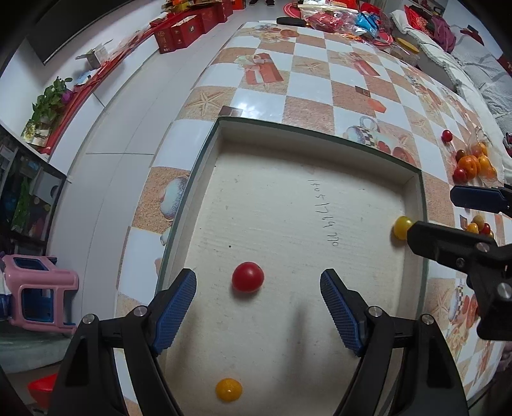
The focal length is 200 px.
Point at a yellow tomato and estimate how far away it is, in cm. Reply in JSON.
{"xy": [402, 226], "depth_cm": 14.8}
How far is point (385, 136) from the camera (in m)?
0.199
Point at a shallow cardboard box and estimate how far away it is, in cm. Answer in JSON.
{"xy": [320, 138], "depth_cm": 15.9}
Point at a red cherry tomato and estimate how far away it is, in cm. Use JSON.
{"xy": [248, 277], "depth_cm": 13.5}
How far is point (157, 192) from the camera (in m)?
0.175
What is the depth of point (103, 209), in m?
0.786
